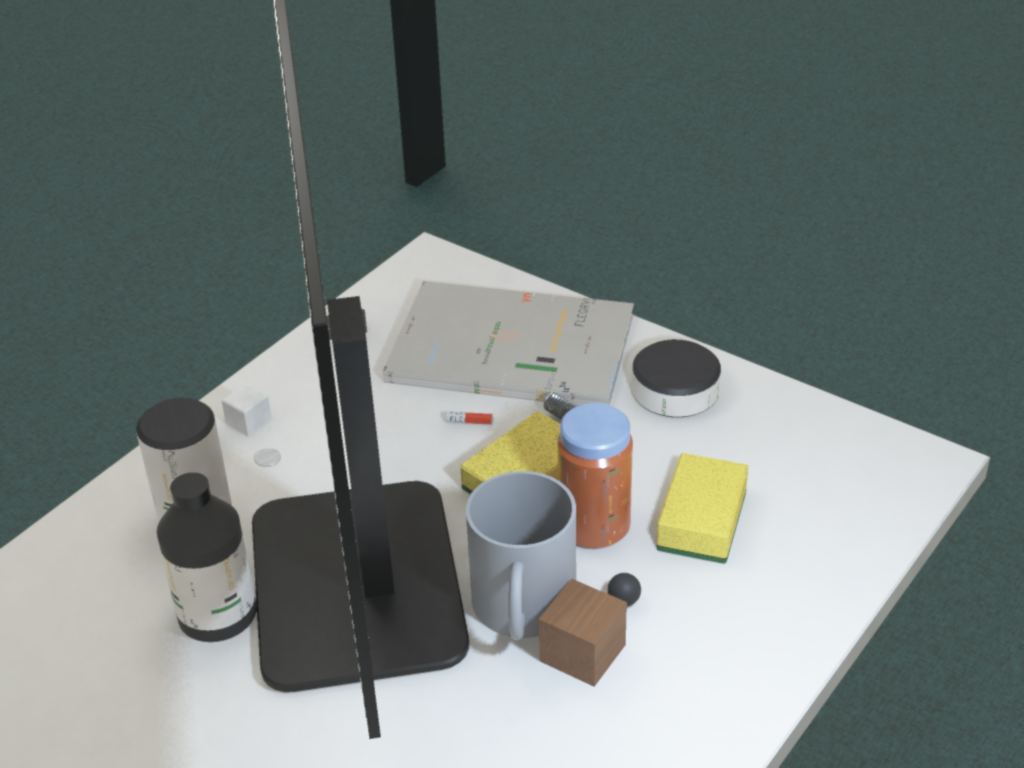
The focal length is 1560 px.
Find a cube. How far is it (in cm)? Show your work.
Location: (582, 632)
Edges: (563, 672), (601, 591)
Apparent span = sqrt((601 - 563)^2 + (672 - 591)^2) = 89 px
Real span ≈ 7.2 cm
Distance from the camera = focal length * real span / apparent span = 1560 * 7.2 / 89 = 126.2 cm
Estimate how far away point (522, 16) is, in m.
3.927
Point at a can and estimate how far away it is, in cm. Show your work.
Location: (676, 378)
Edges: (632, 378), (720, 378)
Apparent span = 720 - 632 = 88 px
Real span ≈ 8.3 cm
Distance from the camera = focal length * real span / apparent span = 1560 * 8.3 / 88 = 147.1 cm
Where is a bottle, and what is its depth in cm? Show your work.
Location: (205, 562)
Edges: (164, 565), (245, 548)
Apparent span = sqrt((245 - 164)^2 + (565 - 548)^2) = 83 px
Real span ≈ 6.5 cm
Distance from the camera = focal length * real span / apparent span = 1560 * 6.5 / 83 = 122.2 cm
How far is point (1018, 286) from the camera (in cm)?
298.5
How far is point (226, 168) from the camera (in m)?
3.402
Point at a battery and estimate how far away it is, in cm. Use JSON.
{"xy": [469, 418], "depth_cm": 148.0}
